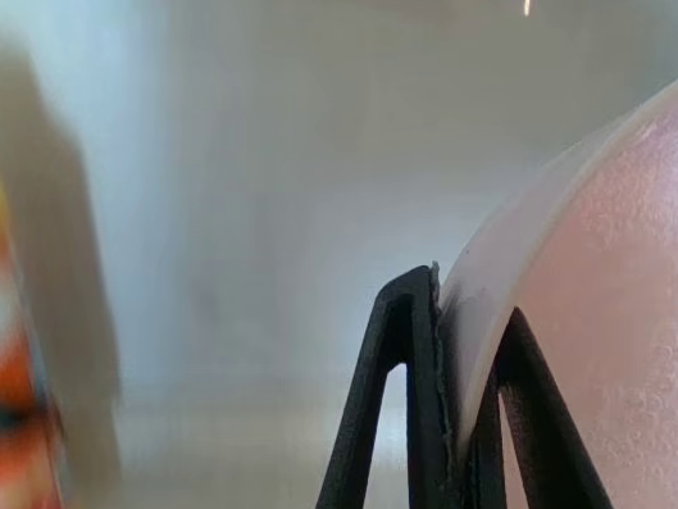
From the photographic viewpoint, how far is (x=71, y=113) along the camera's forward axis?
1.296 feet

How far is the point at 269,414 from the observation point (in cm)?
49.9

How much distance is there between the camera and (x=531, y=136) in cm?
42.9

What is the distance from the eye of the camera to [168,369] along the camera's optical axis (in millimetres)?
478

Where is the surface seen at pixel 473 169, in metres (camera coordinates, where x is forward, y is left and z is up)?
(0.435, -0.069, 0.042)

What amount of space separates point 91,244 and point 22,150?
5.8cm

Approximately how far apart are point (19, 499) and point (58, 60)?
7.95 inches

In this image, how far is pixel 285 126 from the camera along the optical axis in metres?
0.41

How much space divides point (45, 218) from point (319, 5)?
0.17 m

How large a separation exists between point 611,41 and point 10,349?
12.05 inches

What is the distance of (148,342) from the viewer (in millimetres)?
468

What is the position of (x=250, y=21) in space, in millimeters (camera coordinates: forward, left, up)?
(381, 39, 102)

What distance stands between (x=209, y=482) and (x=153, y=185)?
18.0 centimetres

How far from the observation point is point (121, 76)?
38.8 cm

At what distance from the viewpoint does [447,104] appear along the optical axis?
413mm

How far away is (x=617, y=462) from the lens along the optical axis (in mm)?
179

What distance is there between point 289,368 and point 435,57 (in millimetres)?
196

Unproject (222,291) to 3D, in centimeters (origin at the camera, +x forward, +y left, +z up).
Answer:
(45.7, 6.3, -2.1)
